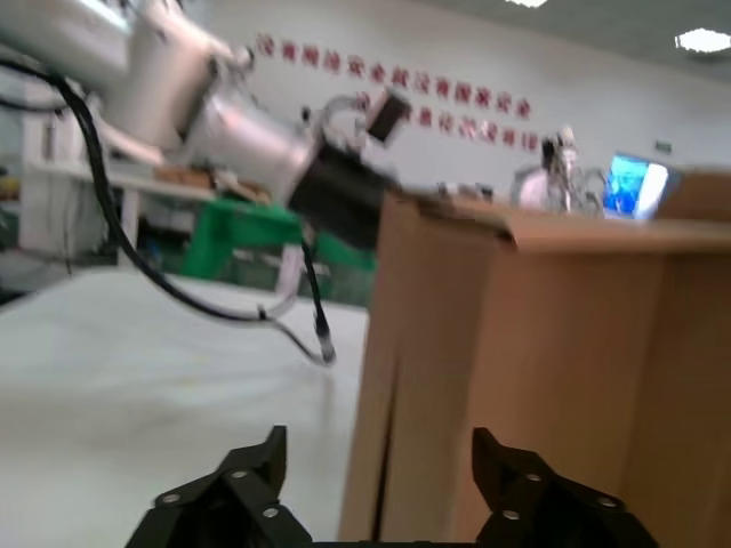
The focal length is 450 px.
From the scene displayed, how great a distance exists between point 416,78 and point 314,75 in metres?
0.992

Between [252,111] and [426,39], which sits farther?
[426,39]

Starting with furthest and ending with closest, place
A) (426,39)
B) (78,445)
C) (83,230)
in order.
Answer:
(426,39), (83,230), (78,445)

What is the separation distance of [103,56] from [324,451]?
0.386 m

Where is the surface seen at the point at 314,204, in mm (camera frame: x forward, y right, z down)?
(417, -49, -66)

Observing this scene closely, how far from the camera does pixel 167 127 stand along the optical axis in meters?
0.396

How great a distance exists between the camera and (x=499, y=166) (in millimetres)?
4680

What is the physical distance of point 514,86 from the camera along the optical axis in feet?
14.672

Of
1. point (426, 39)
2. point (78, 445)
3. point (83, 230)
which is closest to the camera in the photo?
point (78, 445)

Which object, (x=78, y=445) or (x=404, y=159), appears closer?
(x=78, y=445)

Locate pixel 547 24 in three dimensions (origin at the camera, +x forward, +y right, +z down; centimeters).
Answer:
(427.3, 173.5, -242.5)

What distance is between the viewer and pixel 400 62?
432.4 cm

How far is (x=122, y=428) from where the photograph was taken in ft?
1.226

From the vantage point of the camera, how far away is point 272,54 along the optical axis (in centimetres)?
418.5

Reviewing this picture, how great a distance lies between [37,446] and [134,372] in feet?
0.413

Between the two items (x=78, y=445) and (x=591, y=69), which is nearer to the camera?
(x=78, y=445)

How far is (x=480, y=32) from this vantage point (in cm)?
429.4

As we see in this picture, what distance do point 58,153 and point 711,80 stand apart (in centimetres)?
584.6

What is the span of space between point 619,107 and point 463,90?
65.88 inches

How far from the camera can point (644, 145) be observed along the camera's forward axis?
472.3 cm

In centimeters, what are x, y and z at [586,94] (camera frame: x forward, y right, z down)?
(453.7, 223.7, -185.8)

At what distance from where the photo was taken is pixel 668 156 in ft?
15.672

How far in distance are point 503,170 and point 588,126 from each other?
3.275 feet
